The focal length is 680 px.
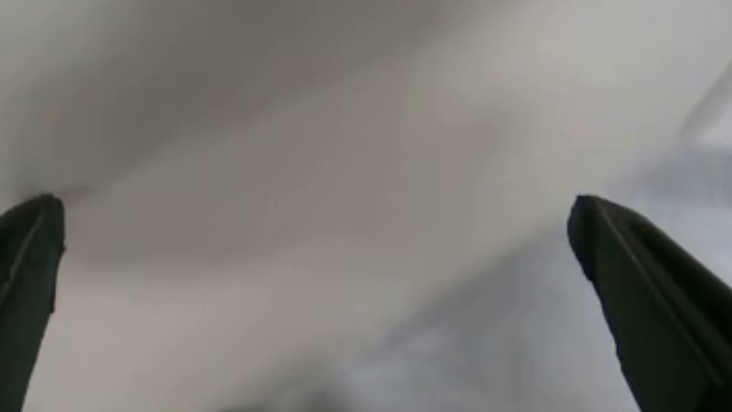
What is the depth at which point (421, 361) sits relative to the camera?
2.347ft

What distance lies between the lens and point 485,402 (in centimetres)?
69.5

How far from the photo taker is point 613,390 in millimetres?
677

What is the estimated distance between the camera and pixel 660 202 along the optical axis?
71.1 centimetres

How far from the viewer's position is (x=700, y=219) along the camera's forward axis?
27.53 inches

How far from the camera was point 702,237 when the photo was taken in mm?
698

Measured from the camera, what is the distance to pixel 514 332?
0.71 metres

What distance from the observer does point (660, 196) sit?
709 mm

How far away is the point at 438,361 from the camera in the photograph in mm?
712
